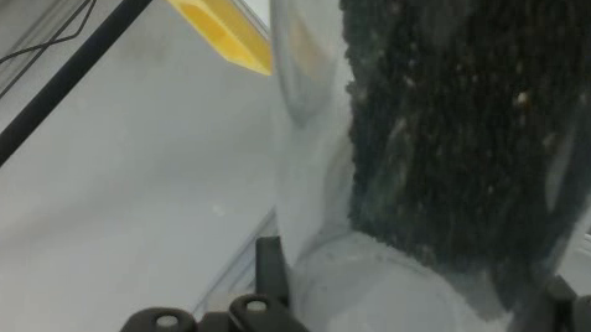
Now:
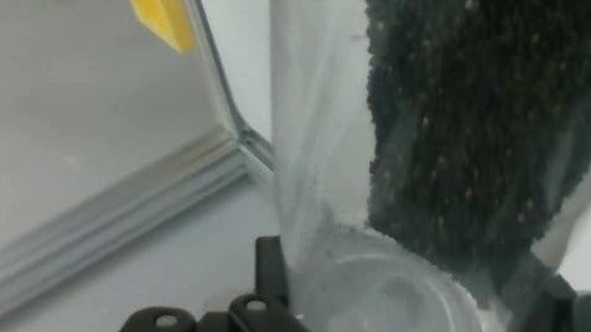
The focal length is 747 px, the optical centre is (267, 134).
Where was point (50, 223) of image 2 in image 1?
[216, 276]
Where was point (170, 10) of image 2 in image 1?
[247, 42]
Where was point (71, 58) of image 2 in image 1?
[183, 114]
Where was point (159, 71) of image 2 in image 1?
[263, 95]
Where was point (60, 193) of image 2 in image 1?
[216, 243]
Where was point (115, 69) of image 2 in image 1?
[225, 109]
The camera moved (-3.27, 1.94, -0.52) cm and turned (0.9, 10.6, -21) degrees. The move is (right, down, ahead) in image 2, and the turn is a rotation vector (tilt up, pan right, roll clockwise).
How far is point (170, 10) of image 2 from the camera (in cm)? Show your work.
In image 1: (247, 42)
Lens distortion: small
With the camera's turn undone = (247, 42) rotated by (-0.9, -10.6, 21) degrees = (143, 26)
Disparity in x = 143 − 170 = -27 px
Pixels from centre = 143 − 267 = -124 px
Depth = (focal length × move right − pixels from centre × move ahead) ÷ disparity = (747 × (-3.27) − (-124) × (-0.52)) ÷ (-27) = (-2442.69 − 64.48) ÷ (-27) = -2507.17 ÷ (-27) = 92.9 cm
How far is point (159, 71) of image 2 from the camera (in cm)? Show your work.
In image 1: (263, 95)
Lens distortion: small
With the camera's turn undone = (263, 95) rotated by (-0.9, -10.6, 21) degrees = (139, 82)
Disparity in x = 139 − 159 = -20 px
Pixels from centre = 139 − 267 = -128 px
Depth = (focal length × move right − pixels from centre × move ahead) ÷ disparity = (747 × (-3.27) − (-128) × (-0.52)) ÷ (-20) = (-2442.69 − 66.56) ÷ (-20) = -2509.25 ÷ (-20) = 125.5 cm
